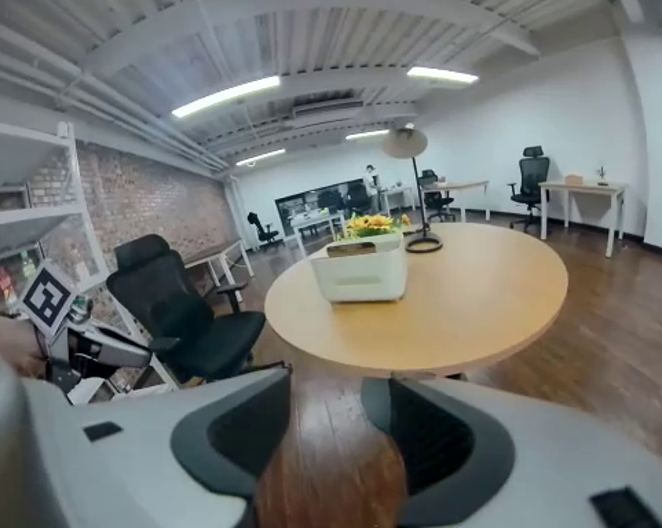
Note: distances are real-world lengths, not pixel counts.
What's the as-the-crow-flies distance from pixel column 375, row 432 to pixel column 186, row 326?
Best guess: 99.4 cm.
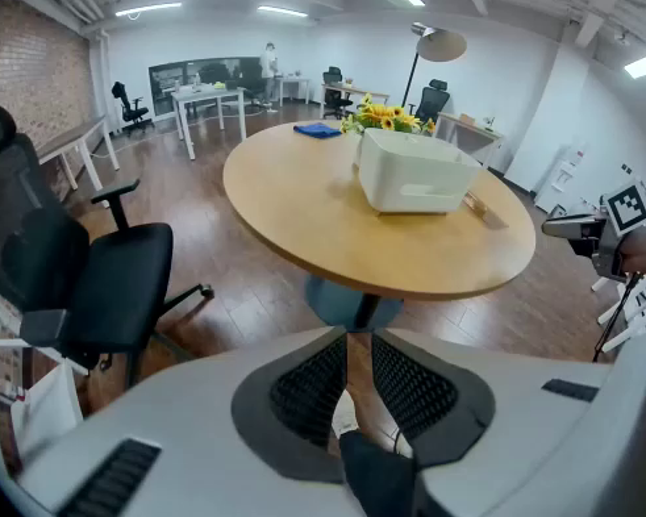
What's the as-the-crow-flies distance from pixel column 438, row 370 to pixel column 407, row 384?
Best guess: 2.3 cm.
